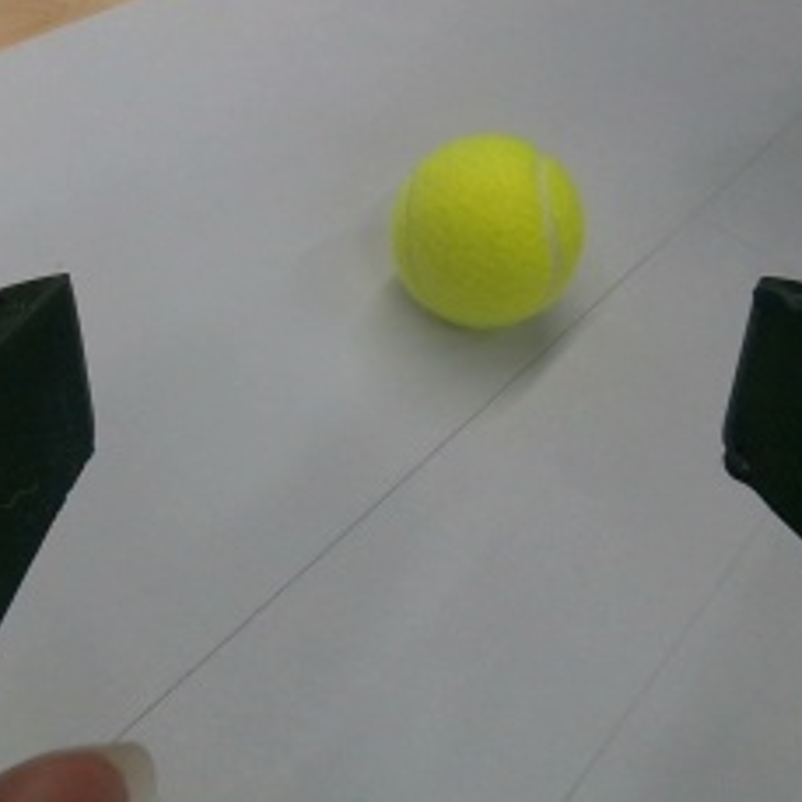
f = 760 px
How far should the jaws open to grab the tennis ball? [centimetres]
About 6.3 centimetres.

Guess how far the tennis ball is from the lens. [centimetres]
About 24.0 centimetres.

